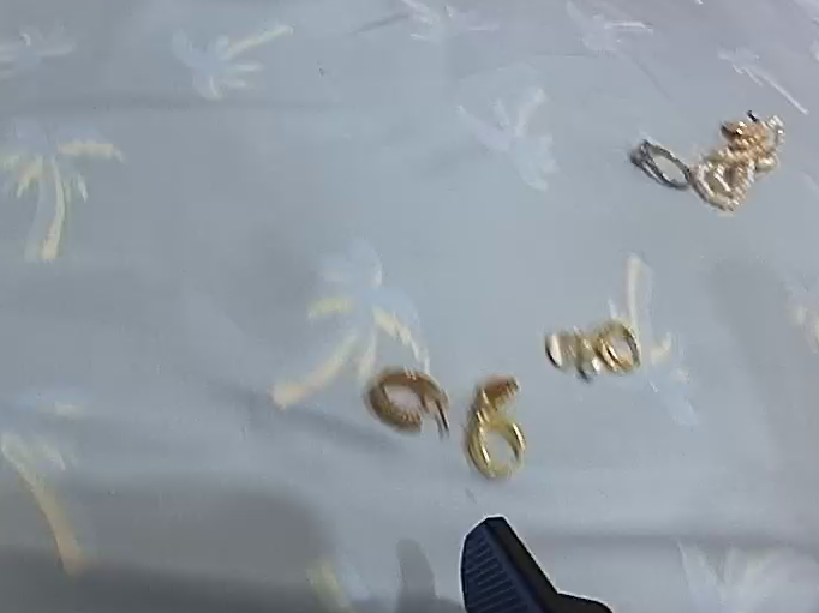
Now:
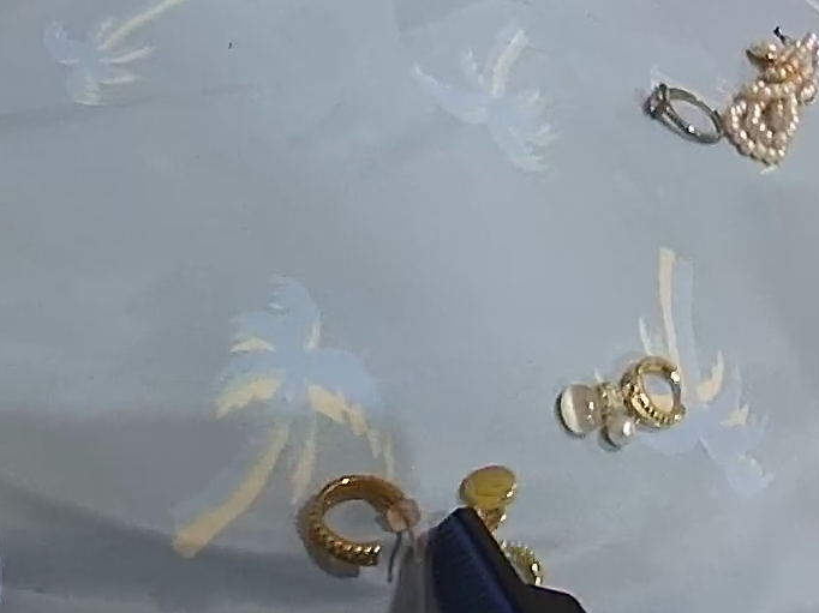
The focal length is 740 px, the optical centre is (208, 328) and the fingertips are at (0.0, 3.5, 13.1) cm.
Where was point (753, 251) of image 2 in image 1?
[703, 267]
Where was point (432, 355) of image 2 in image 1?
[460, 300]
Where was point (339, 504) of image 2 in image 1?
[391, 387]
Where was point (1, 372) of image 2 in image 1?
[142, 275]
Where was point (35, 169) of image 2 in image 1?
[169, 139]
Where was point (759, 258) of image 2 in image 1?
[707, 273]
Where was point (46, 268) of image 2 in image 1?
[179, 208]
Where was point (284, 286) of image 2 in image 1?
[356, 242]
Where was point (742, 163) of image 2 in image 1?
[703, 206]
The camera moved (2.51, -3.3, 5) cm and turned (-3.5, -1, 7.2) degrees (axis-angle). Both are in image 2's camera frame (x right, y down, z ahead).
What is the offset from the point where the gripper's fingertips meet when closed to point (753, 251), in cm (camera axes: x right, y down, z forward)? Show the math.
In image 1: (703, 267)
Lens distortion: too large to triangulate
Estimated depth ≈ 14.4 cm
Right of the camera ≈ 13.3 cm
Down from the camera ≈ -1.9 cm
From the fingertips = (right, down, depth) - fingertips = (13.3, -1.9, 14.4) - (0.0, 3.5, 13.1) = (13.3, -5.4, 1.3) cm
Between the fingers? no
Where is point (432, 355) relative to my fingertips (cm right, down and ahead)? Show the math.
In image 1: (460, 300)
Lens distortion: small
Without the rotation = (460, 300) rotated by (3.5, 1, -7.2) degrees = (467, 222)
Disparity in y = 222 - 355 = -133 px
Pixels from centre = 222 - 328 = -106 px
Depth = (focal length × move down - pixels from centre × move ahead) / disparity = (740 × (-3.3) - (-106) × 5) / (-133) = (-2442 - (-530)) / (-133) = -1912 / (-133) = 14.4 cm
Right of the camera ≈ 4.5 cm
Down from the camera ≈ 0.6 cm
From the fingertips = (right, down, depth) - fingertips = (4.5, 0.6, 14.4) - (0.0, 3.5, 13.1) = (4.5, -2.9, 1.3) cm
Between the fingers? no
